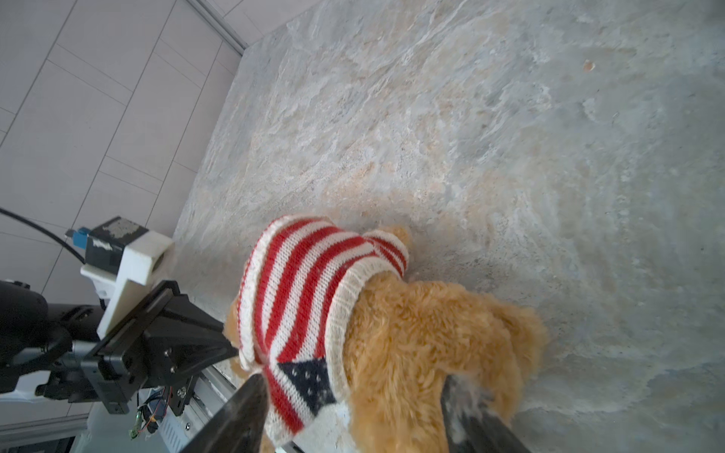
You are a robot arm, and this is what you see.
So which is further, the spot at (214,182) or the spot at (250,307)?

The spot at (214,182).

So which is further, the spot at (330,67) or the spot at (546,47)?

The spot at (330,67).

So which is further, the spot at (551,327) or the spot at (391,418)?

The spot at (551,327).

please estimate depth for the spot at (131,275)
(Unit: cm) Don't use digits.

Nineteen centimetres.

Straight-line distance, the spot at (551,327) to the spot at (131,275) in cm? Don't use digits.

Thirty-two centimetres.

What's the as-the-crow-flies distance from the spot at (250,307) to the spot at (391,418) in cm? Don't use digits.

Ten centimetres.

